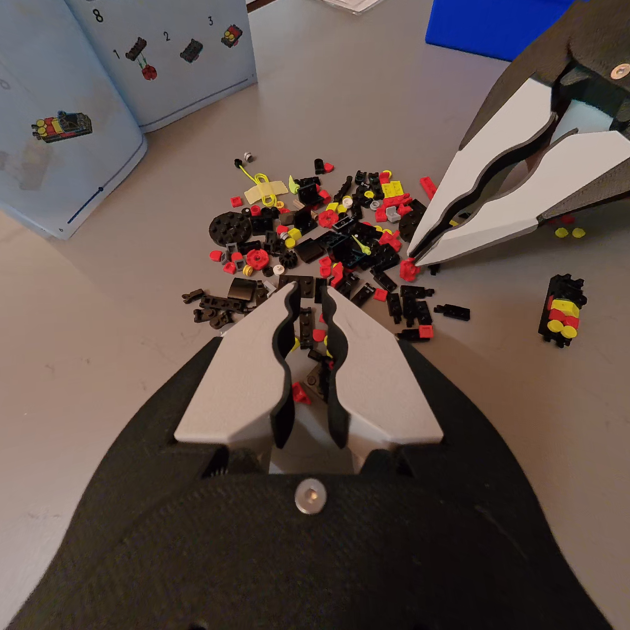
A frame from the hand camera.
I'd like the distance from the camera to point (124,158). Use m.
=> I'd estimate 0.222 m.
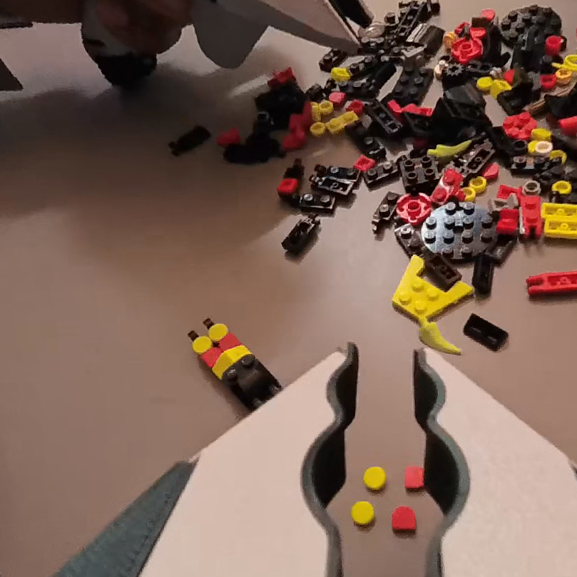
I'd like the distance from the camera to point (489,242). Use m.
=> I'd estimate 0.242 m.
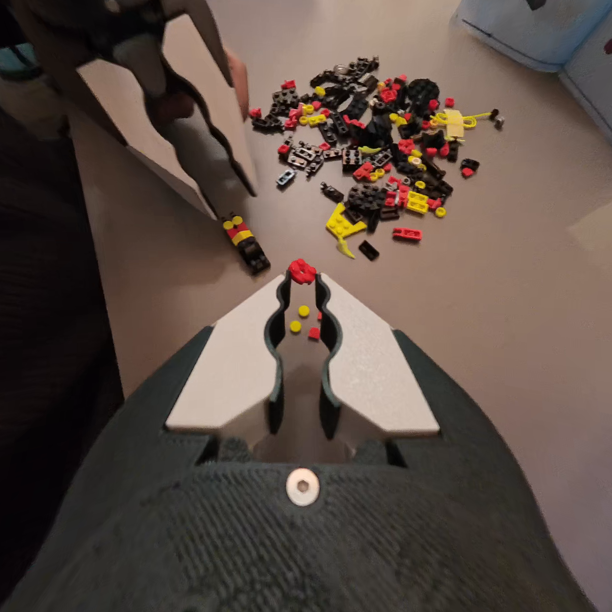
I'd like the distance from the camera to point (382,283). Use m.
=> I'd estimate 0.212 m.
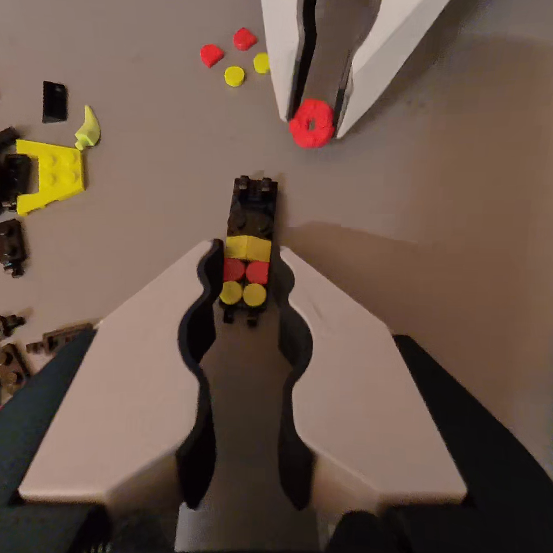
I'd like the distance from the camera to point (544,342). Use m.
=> I'd estimate 0.156 m.
